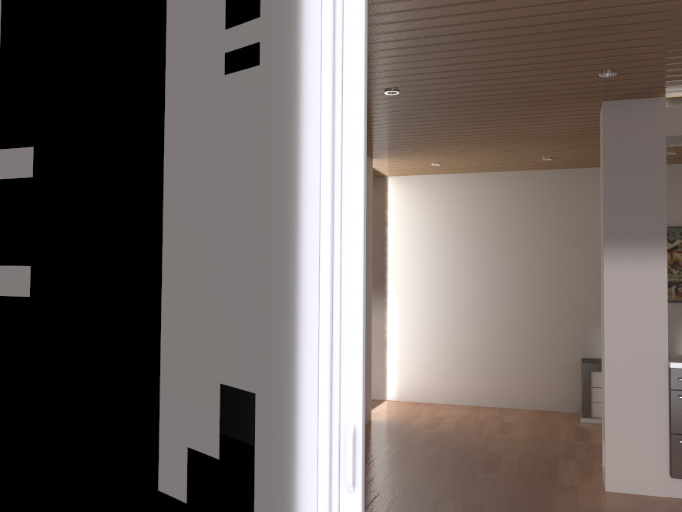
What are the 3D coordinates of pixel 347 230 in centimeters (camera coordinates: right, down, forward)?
(2, -6, 176)

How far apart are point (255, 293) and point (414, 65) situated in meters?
2.63

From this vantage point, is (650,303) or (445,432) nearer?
(650,303)

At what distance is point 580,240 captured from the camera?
760 centimetres

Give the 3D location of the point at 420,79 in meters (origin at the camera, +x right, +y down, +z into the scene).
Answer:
(0.50, -1.11, 4.30)

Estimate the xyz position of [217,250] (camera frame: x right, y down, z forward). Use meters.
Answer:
(-0.33, -0.01, 1.85)

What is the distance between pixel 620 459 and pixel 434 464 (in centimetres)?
138

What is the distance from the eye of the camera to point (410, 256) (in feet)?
26.9

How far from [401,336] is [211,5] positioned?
661 centimetres

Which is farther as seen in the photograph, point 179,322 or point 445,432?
point 445,432

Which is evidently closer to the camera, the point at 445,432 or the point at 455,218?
the point at 445,432

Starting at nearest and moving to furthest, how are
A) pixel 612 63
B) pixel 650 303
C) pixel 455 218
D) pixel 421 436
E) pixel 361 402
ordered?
1. pixel 361 402
2. pixel 612 63
3. pixel 650 303
4. pixel 421 436
5. pixel 455 218

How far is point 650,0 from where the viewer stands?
3090mm

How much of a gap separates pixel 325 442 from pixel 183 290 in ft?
1.85

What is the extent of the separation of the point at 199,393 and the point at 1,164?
0.96 metres

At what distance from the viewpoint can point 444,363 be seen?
8.02m

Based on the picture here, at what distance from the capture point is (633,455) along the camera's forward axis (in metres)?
4.66

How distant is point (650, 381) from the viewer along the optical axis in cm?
465

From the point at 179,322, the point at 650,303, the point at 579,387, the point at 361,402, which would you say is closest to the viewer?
the point at 361,402

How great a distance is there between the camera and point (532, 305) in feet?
25.4

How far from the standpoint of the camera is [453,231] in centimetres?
804

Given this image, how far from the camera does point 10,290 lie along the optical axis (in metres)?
2.06

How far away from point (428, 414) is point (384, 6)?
5130 millimetres
